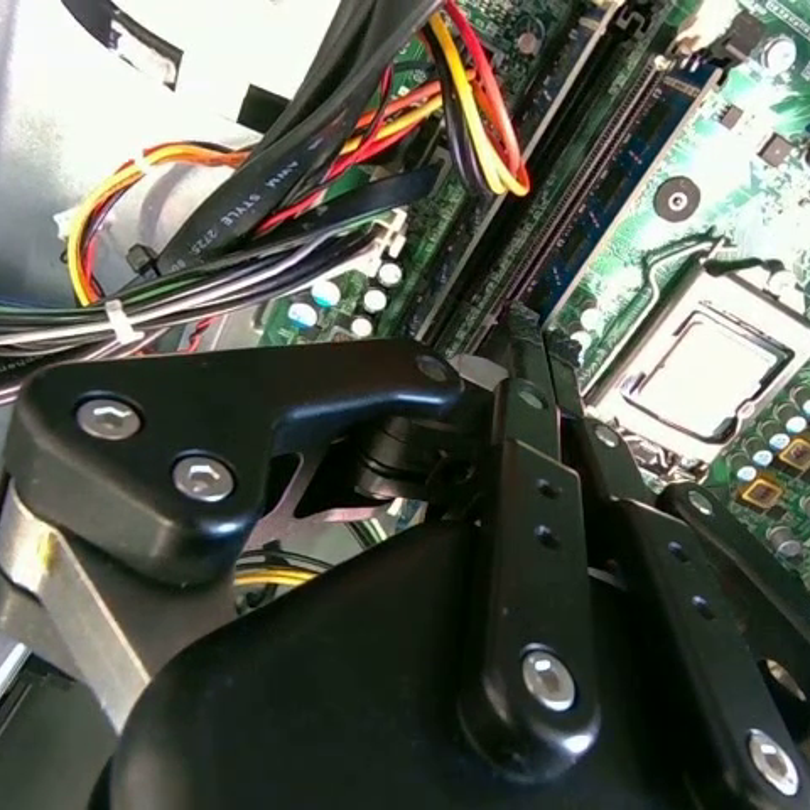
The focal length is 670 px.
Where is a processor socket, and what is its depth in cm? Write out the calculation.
Position in the image: (718, 353)
Edge pixels: (643, 437), (767, 294)
Span in pixels = √((767 − 643)² + (437 − 294)²) = 189 px
True span ≈ 5.4 cm
Depth = focal length × true span / span in pixels = 670 × 5.4 / 189 = 19.1 cm
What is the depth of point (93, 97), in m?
0.176
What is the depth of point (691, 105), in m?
0.153
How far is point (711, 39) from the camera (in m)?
0.138
